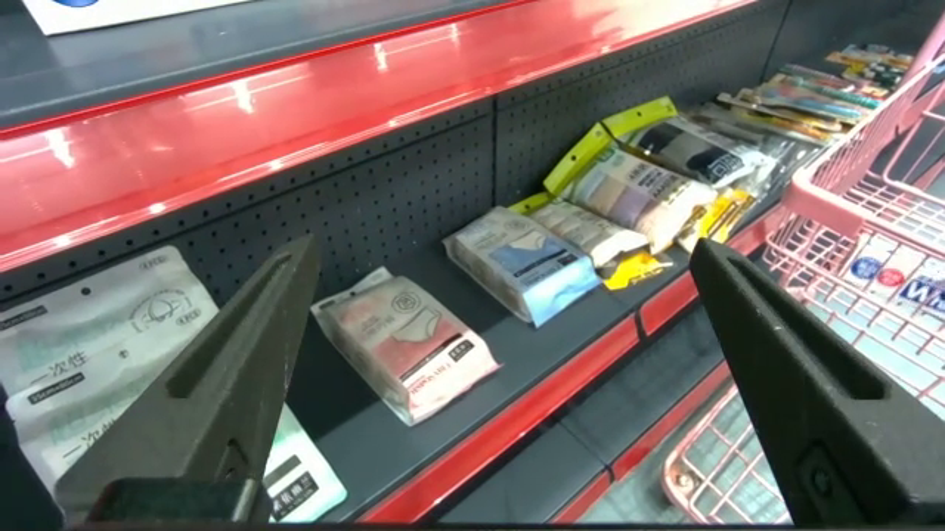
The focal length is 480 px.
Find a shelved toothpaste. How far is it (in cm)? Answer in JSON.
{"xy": [529, 267], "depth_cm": 60.1}
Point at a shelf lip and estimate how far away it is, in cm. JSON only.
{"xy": [99, 171], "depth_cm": 15.3}
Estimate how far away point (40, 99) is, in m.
0.146
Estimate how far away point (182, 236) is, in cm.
51.2
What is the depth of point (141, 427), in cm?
7.3
